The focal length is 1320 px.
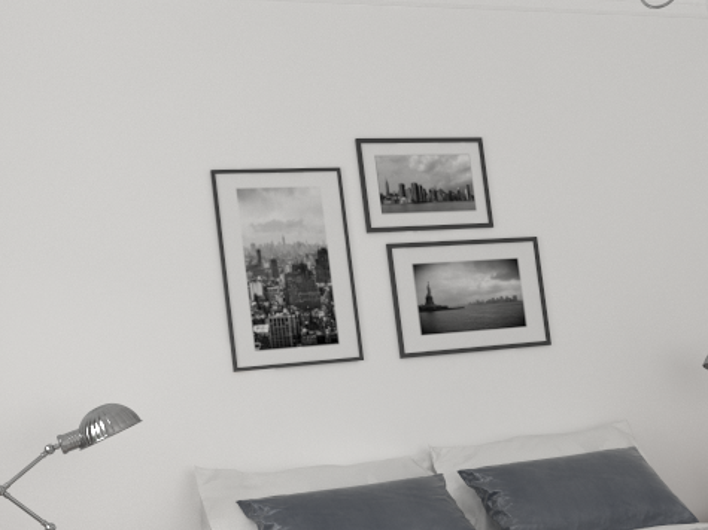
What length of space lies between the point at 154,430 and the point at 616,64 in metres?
2.75

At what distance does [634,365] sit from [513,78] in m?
1.41

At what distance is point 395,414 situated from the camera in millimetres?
5458

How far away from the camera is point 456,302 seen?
5645 mm

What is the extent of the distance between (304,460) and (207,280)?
809 mm

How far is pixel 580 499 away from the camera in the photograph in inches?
194

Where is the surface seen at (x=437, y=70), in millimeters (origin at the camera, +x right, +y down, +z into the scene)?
(368, -847, 5829)

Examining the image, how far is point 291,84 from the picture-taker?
5.57 meters

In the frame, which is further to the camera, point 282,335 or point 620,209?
point 620,209

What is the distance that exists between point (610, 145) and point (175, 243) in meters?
2.10

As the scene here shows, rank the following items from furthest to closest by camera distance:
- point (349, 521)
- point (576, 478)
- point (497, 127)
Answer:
point (497, 127)
point (576, 478)
point (349, 521)

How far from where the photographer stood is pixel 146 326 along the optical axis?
5173mm

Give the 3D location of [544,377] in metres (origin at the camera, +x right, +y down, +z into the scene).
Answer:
(0.84, 0.49, 5.73)

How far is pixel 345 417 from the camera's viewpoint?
538 cm

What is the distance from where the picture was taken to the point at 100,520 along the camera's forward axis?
4.98m

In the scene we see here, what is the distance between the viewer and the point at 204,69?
5456 millimetres

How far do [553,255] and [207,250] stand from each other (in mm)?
1560

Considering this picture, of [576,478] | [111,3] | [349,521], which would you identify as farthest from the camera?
[111,3]

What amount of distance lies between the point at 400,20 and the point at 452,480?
201 centimetres

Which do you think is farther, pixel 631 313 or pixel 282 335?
pixel 631 313

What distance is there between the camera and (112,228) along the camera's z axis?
17.1 ft

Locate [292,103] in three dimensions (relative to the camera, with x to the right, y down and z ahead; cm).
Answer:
(-25, -66, 556)

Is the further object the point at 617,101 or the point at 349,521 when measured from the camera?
the point at 617,101
